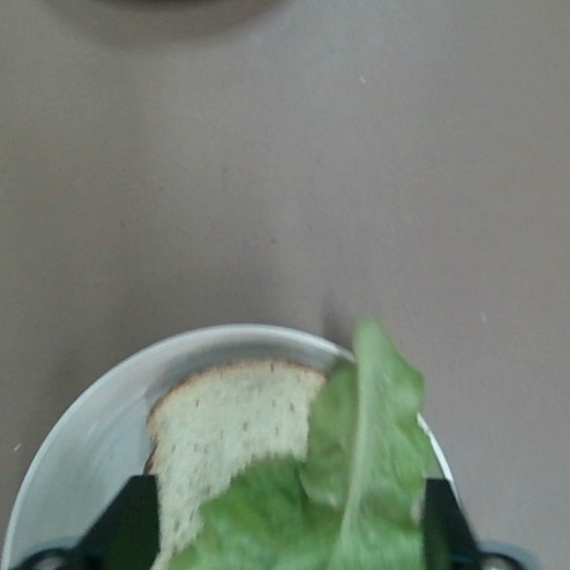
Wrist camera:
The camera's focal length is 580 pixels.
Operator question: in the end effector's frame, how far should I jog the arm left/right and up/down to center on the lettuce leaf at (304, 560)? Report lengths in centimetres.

0.1 centimetres right, 4.1 centimetres down

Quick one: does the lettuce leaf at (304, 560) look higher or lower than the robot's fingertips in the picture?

lower

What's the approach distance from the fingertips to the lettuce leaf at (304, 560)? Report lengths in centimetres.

3.9 centimetres

